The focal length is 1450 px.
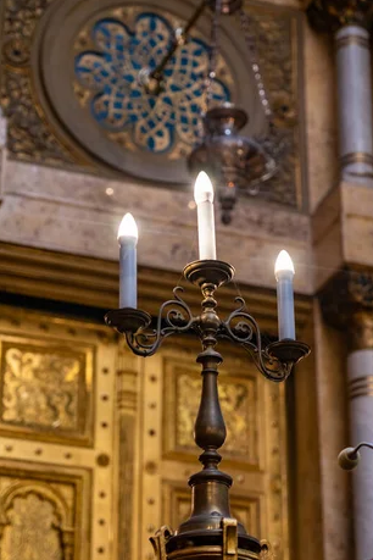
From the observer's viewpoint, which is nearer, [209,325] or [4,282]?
[209,325]

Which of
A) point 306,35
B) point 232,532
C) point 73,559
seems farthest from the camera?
point 306,35

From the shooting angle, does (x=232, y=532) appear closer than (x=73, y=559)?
Yes

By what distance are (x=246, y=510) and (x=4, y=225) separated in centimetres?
204

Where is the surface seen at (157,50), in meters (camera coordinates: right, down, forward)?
(-0.17, -1.35, 8.52)

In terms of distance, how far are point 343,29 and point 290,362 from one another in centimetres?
460

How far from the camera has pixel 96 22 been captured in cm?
843

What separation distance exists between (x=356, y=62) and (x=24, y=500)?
10.5 ft

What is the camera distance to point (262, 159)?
7654 mm

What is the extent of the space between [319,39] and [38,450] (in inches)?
124

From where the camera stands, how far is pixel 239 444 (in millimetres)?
8037

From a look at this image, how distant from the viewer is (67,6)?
8.31 meters

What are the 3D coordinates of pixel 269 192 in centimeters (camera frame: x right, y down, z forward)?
(48, -50, 831)

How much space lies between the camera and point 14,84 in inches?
316

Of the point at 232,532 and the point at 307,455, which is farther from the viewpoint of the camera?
the point at 307,455

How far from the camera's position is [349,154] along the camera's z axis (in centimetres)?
828

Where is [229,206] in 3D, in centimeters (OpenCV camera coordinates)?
(22, -37, 737)

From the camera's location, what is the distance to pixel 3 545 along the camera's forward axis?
7.29m

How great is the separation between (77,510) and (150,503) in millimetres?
405

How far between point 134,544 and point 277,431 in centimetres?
109

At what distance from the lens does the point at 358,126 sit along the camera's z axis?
27.3ft

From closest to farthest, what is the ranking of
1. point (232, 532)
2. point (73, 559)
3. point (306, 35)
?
point (232, 532)
point (73, 559)
point (306, 35)

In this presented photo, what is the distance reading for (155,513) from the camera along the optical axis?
7684mm
